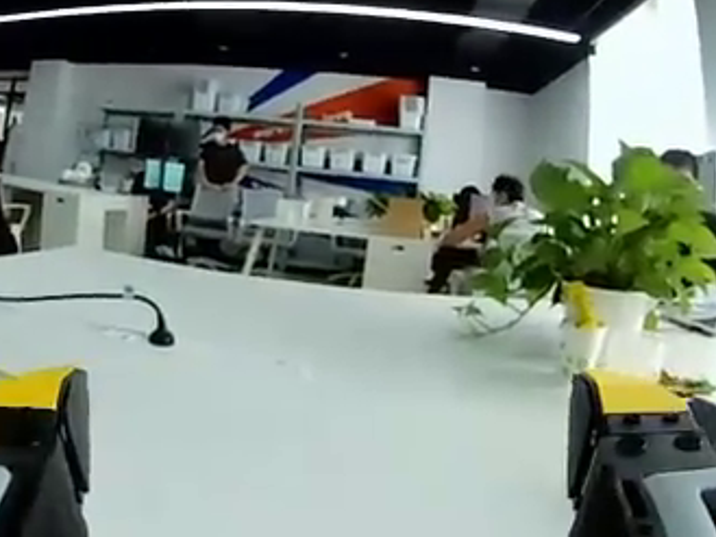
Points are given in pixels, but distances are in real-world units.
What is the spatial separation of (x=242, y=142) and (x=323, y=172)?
0.966 meters

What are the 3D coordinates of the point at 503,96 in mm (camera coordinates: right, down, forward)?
(1729, -1930, 4879)

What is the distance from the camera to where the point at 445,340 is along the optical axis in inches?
31.41

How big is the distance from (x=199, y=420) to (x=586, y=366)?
498 mm

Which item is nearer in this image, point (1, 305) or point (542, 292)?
point (1, 305)

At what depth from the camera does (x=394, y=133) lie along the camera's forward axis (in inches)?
191.54

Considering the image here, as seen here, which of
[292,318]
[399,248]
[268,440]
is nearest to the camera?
[268,440]

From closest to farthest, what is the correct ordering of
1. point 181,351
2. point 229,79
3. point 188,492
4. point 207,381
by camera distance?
point 188,492
point 207,381
point 181,351
point 229,79

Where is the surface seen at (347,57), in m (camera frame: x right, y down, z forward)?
(-0.110, -2.401, 4.853)

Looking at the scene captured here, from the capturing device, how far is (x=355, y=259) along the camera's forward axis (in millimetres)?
4507

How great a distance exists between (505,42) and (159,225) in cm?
394.1

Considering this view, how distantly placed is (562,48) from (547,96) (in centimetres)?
68.3

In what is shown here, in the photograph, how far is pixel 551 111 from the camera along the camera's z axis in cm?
441.2

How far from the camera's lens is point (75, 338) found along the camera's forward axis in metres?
0.532

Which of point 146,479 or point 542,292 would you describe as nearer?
point 146,479

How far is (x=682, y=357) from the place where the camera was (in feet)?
2.226

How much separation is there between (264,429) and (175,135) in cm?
393.5

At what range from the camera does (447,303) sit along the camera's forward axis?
1.102 metres

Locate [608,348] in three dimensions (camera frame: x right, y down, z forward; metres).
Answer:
(0.352, 0.130, 0.580)

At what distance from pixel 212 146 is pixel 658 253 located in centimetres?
450.9

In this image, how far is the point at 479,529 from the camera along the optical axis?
0.986ft

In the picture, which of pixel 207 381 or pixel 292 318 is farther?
pixel 292 318

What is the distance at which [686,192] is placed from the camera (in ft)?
1.880
